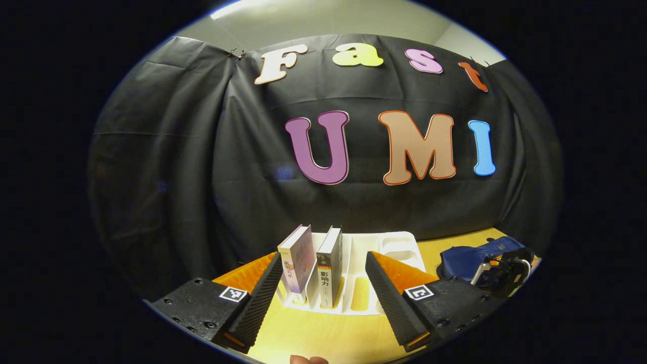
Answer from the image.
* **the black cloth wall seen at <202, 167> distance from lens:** 52 cm
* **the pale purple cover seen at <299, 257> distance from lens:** 36 cm
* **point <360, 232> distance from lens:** 68 cm
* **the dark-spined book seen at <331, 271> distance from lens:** 28 cm
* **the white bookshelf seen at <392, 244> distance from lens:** 40 cm
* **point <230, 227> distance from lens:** 62 cm
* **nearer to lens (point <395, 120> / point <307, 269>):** point <307, 269>
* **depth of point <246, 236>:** 65 cm
